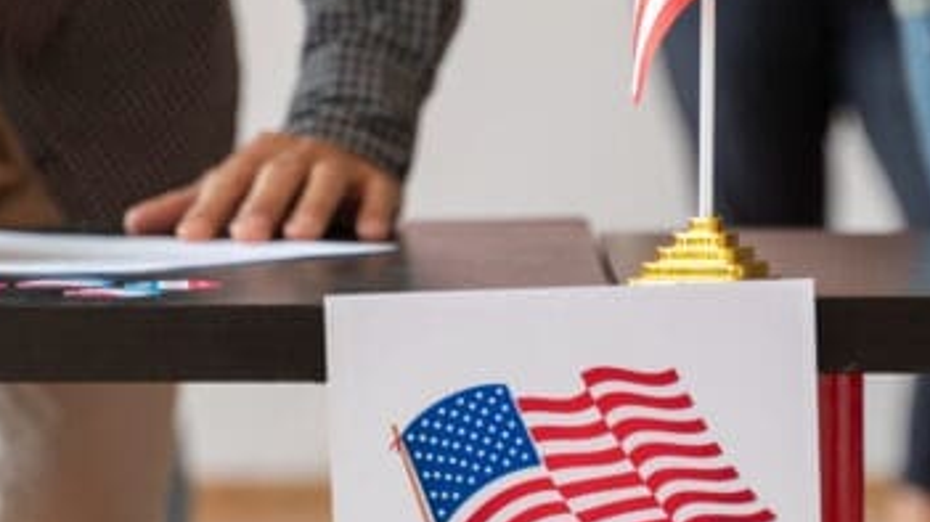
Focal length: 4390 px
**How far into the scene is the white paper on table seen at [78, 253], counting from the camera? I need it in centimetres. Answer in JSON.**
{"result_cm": 230}

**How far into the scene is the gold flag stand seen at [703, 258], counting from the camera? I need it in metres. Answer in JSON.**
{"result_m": 2.15}

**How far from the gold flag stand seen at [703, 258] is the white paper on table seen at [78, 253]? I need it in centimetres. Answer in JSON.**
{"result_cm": 36}

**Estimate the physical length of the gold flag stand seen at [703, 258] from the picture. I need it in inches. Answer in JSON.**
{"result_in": 3}

